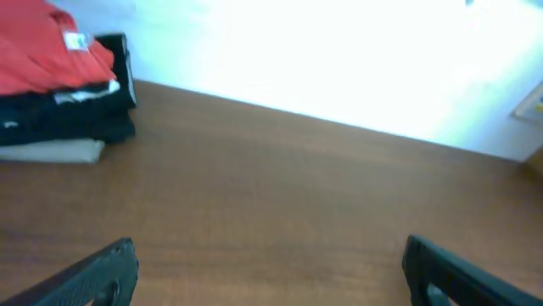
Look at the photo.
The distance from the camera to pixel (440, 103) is 732 mm.
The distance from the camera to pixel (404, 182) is 580 mm.
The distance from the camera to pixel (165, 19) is 535 mm.
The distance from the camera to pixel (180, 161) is 430 mm.
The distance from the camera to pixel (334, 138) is 638 mm.
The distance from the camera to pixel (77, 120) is 369 mm.
